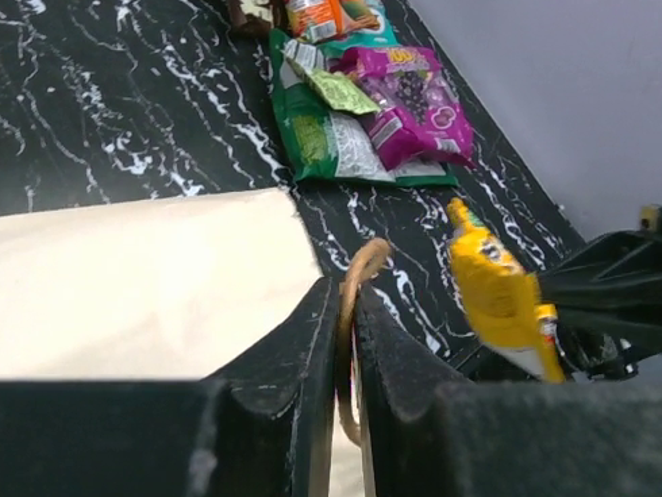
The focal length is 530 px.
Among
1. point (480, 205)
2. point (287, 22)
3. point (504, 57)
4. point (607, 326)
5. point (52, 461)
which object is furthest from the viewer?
point (504, 57)

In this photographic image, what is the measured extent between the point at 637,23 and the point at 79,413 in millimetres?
783

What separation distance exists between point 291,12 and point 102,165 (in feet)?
0.945

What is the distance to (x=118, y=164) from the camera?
1.559 feet

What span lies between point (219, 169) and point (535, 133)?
0.512 metres

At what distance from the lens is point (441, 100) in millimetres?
640

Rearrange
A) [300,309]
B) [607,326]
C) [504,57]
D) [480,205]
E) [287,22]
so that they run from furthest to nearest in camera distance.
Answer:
[504,57], [480,205], [287,22], [607,326], [300,309]

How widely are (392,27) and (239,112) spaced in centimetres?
30.7

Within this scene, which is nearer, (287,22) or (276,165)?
(276,165)

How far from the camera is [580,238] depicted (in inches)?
30.31

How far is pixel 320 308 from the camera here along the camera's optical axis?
0.120 metres

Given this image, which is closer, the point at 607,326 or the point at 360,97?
the point at 607,326

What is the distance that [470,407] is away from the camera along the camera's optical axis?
0.106 ft

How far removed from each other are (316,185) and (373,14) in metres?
0.266

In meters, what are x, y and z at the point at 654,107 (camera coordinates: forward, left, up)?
(0.662, -0.423, 0.184)

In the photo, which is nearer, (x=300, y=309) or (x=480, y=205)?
(x=300, y=309)

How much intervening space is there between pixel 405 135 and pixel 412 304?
0.596 ft

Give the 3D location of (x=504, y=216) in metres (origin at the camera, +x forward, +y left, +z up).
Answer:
(0.703, -0.234, 0.043)

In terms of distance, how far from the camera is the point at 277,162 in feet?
1.836

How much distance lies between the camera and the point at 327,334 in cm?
11.0

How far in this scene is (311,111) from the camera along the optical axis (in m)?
0.547

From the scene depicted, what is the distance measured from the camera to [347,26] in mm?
636

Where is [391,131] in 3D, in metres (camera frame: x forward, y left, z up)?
(0.570, -0.066, 0.127)
